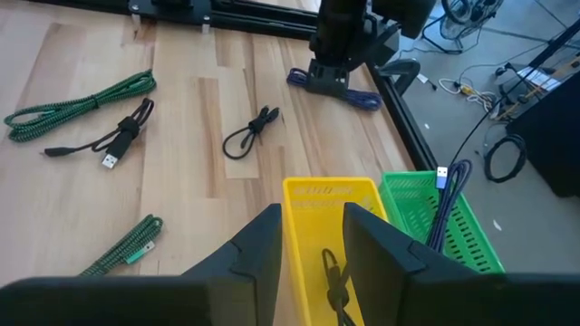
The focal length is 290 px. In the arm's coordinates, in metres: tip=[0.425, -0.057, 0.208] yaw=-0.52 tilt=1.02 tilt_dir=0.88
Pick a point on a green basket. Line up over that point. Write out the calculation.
Green basket: pixel (410, 194)
Spot straight below the gripper: (238, 315)
Gap right in the picture ≈ 0.218 m
Gap up in the picture ≈ 0.158 m
Picture right, in the arm's axes = (cos(yaw), sin(yaw)) = (cos(-0.52), sin(-0.52)) = (0.868, -0.497)
Picture up, in the arm's axes = (-sin(yaw), cos(yaw)) = (0.497, 0.868)
Move = gap right × picture right + gap up × picture up = 0.218 × (0.868, -0.497) + 0.158 × (0.497, 0.868) = (0.268, 0.029) m
Goal = tip + move = (0.425, -0.057) + (0.268, 0.029) = (0.693, -0.028) m
Distance to move = √(0.268² + 0.029²) = 0.270 m
Lined up before the move (within 0.02 m)? 0.270 ≥ 0.02, so no
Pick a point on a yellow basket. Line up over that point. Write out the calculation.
Yellow basket: pixel (317, 196)
Spot straight below the gripper: (238, 315)
Gap right in the picture ≈ 0.075 m
Gap up in the picture ≈ 0.125 m
Picture right, in the arm's axes = (cos(yaw), sin(yaw)) = (cos(-0.52), sin(-0.52)) = (0.868, -0.497)
Picture up, in the arm's axes = (-sin(yaw), cos(yaw)) = (0.497, 0.868)
Move = gap right × picture right + gap up × picture up = 0.075 × (0.868, -0.497) + 0.125 × (0.497, 0.868) = (0.127, 0.071) m
Goal = tip + move = (0.425, -0.057) + (0.127, 0.071) = (0.552, 0.014) m
Distance to move = √(0.127² + 0.071²) = 0.145 m
Lined up before the move (within 0.02 m)? 0.145 ≥ 0.02, so no
